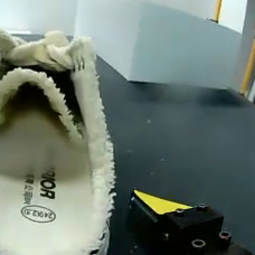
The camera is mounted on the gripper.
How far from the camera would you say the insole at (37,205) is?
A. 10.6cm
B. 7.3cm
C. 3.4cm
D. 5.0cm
A. 10.6cm
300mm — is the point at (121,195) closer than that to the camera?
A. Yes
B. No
A. Yes
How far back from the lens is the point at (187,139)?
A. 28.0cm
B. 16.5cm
A. 28.0cm
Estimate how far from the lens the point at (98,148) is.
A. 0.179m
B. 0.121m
B. 0.121m
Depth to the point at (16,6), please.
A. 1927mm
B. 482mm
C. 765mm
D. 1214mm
D. 1214mm
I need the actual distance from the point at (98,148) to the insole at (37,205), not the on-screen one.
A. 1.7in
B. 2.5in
A. 1.7in
